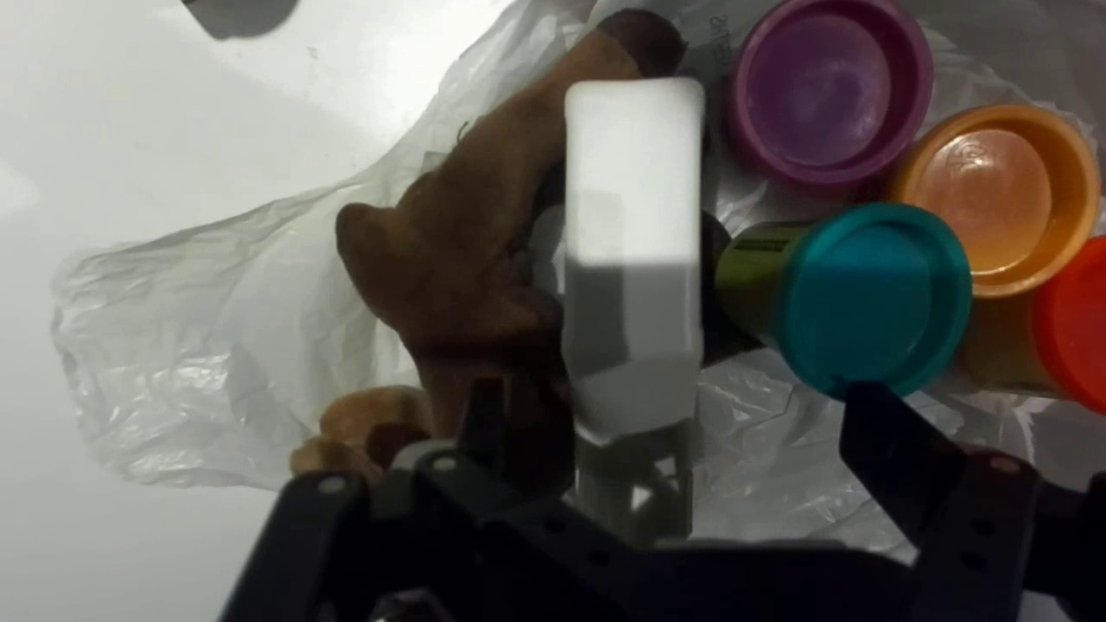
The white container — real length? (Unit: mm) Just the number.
83
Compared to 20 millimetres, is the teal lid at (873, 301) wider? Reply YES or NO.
YES
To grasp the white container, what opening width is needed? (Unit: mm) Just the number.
31
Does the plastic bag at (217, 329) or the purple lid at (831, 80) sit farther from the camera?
plastic bag
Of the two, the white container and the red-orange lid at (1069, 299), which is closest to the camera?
white container
